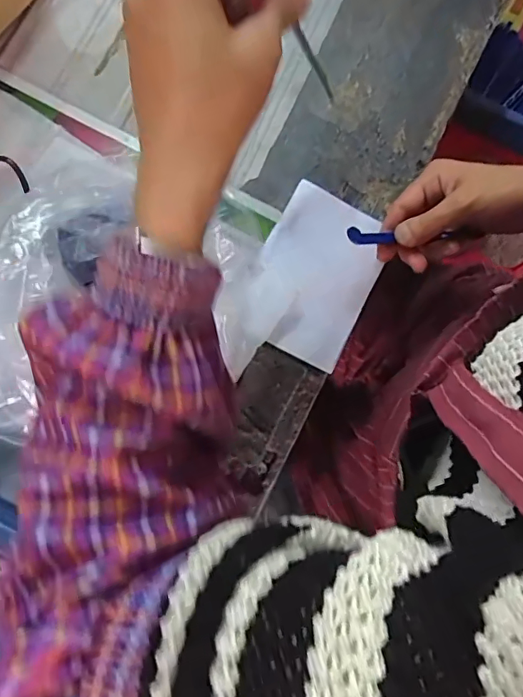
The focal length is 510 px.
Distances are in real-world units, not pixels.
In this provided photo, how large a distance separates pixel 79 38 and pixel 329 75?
0.222m

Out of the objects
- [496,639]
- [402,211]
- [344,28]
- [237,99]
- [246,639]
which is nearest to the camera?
[496,639]

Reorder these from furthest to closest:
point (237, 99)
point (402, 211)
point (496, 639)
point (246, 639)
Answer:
point (402, 211) → point (237, 99) → point (246, 639) → point (496, 639)

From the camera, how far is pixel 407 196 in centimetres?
37.4

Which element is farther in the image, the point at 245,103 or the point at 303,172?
the point at 303,172

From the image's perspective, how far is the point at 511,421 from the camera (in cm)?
19.0

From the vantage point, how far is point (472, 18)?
413 mm

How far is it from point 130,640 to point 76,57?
430 millimetres

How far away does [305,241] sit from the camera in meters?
0.407

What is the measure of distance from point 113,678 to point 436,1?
52.9cm

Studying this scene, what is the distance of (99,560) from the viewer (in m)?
0.206

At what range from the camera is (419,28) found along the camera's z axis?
0.414 m

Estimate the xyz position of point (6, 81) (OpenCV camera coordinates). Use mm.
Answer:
(-219, -232, 407)

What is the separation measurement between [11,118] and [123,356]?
33.4cm

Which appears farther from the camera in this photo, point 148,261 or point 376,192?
point 376,192

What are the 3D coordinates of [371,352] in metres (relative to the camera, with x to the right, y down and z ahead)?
(0.102, -0.002, 0.469)

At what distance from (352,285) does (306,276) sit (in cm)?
3.8

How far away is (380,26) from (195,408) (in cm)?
40.0

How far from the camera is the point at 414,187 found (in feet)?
1.217

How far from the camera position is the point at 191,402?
211mm

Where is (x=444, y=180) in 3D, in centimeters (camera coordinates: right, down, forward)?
(13.8, -12.8, 36.0)

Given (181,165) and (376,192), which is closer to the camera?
(181,165)

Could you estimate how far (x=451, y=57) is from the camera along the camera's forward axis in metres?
0.412
